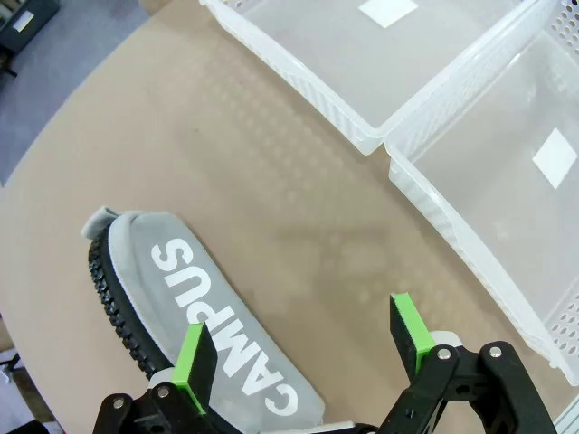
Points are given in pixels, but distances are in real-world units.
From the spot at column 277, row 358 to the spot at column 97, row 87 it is 32.6 cm.
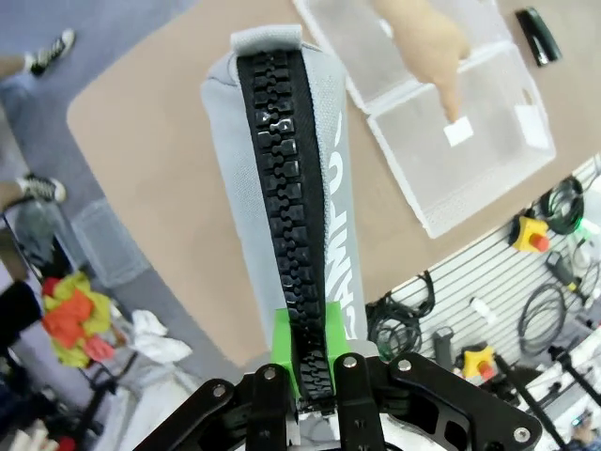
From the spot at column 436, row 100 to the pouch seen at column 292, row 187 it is 49.0 cm.
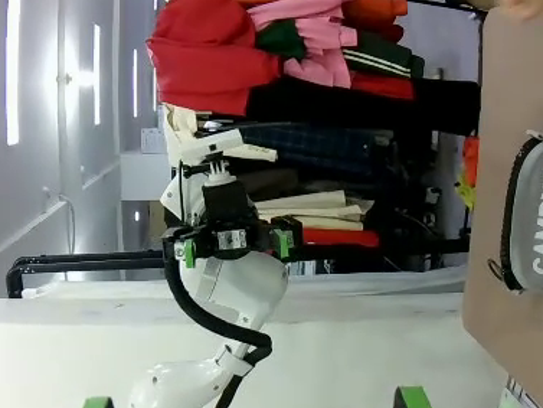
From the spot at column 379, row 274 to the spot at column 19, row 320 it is 160.5 cm.
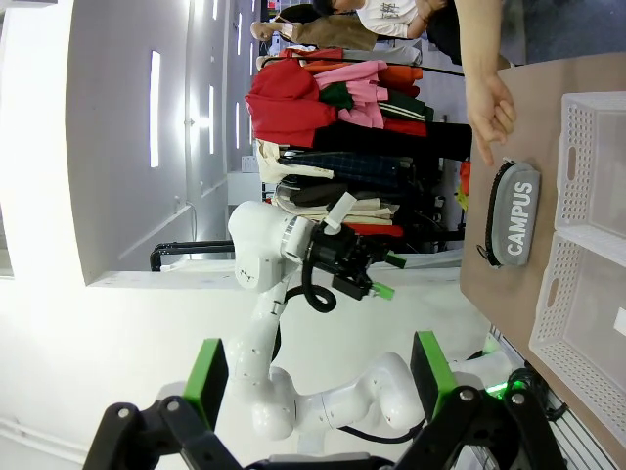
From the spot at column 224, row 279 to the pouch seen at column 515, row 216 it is 167.8 cm.
